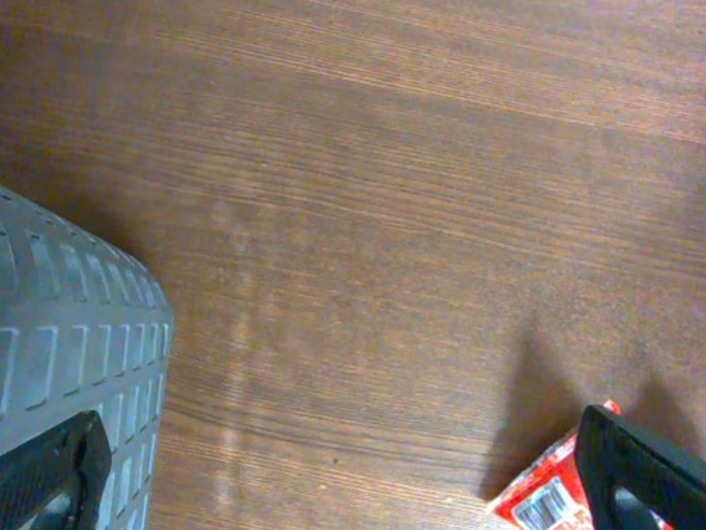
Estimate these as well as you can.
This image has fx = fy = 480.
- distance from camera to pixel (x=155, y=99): 36.6 cm.
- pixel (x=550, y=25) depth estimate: 37.1 cm.
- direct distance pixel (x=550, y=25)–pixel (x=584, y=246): 17.4 cm.
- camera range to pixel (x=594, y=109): 36.4 cm.
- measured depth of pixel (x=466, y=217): 35.6 cm.
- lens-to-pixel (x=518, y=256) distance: 35.3 cm.
